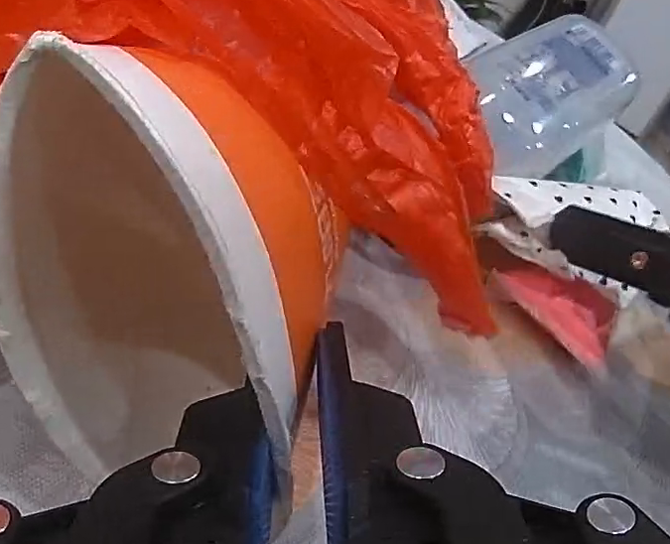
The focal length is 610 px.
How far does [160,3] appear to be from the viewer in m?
0.113

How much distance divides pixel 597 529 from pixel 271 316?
57 millimetres

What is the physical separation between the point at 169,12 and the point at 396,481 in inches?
3.87

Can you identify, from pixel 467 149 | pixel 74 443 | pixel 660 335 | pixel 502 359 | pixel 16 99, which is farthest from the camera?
pixel 660 335

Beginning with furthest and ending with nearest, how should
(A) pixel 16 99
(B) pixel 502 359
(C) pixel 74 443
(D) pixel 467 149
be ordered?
(B) pixel 502 359 > (D) pixel 467 149 > (C) pixel 74 443 > (A) pixel 16 99

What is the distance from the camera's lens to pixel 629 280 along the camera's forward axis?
0.161 metres

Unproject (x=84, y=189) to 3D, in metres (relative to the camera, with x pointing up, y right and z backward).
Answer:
(0.016, -0.050, -0.114)

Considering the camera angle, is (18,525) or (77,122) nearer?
(18,525)

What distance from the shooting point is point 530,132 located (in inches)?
8.60

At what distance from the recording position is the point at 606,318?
0.208 meters

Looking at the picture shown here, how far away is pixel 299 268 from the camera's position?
0.344 ft

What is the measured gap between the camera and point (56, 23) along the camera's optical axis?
103 millimetres

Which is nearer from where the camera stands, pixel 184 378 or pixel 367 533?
pixel 367 533

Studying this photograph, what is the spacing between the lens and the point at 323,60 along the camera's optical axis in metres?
0.125

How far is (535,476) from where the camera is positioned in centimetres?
17.4

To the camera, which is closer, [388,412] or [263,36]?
[388,412]

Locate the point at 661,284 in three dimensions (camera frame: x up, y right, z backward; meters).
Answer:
(-0.006, 0.088, -0.148)

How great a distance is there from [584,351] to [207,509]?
0.163 metres

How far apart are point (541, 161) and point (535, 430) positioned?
100 mm

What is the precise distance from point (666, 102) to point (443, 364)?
279.2cm

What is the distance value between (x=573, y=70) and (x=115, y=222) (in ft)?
0.636

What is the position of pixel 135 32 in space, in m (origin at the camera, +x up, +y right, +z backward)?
(0.048, -0.041, -0.112)

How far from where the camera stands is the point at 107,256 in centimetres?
12.4
